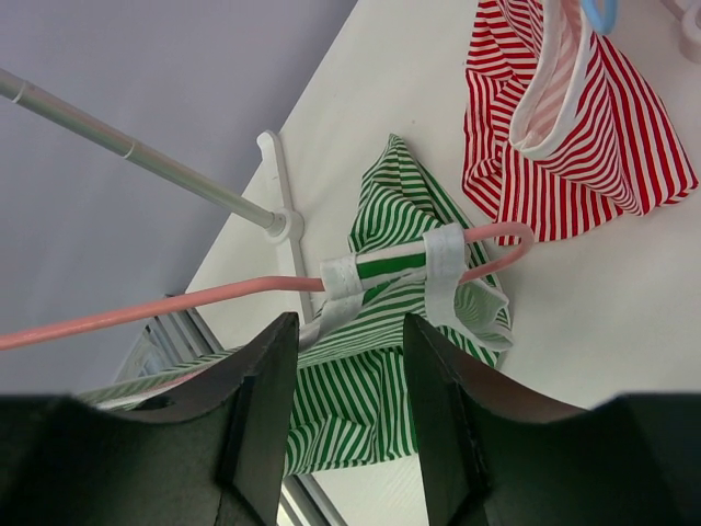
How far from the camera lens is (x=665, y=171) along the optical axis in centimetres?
33.3

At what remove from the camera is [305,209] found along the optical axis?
0.636m

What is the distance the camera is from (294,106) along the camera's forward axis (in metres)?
0.771

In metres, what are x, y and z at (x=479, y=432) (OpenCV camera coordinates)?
(0.019, 0.025, 0.064)

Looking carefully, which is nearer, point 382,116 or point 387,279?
point 387,279

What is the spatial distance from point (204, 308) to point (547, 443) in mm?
730

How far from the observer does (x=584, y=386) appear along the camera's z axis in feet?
1.210

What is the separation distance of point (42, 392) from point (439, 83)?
0.810m

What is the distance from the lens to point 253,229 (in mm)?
696

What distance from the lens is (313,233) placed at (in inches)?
24.08

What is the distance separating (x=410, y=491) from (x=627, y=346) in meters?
0.248

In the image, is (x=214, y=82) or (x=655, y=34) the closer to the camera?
(x=655, y=34)

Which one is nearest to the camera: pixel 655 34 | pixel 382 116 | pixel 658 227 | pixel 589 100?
pixel 589 100

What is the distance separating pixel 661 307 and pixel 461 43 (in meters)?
0.392

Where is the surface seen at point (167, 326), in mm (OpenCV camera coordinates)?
(-338, 105, 770)

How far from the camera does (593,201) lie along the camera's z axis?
1.279 ft

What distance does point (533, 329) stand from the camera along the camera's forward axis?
1.329 feet

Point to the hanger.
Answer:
(198,301)
